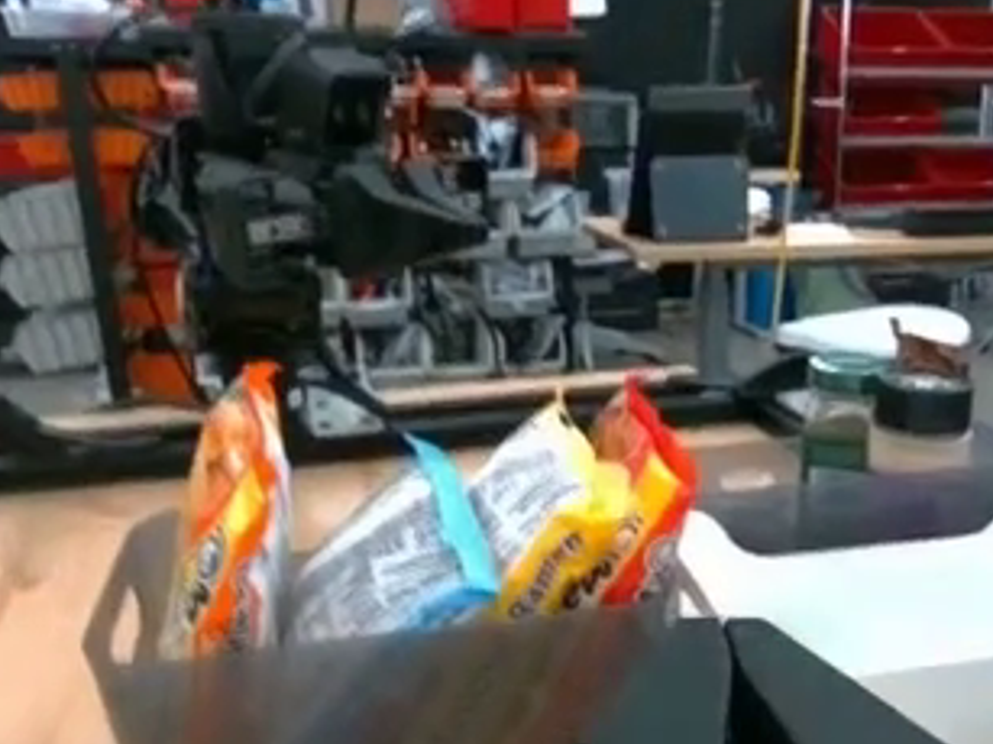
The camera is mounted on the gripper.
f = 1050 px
Operator: If the robot picked up the spice jar at (916, 402), which horizontal direction would it need to carry it to reach the orange snack bag at (218, 600)?
Robot: left
Operator: What vertical direction in the picture is the orange snack bag at (218, 600) from the spice jar at (916, 402), up or down?
Robot: down
Operator: The orange snack bag at (218, 600) stays put while the spice jar at (916, 402) is moved to it. Is that move closer to the camera or farther from the camera?
Robot: closer
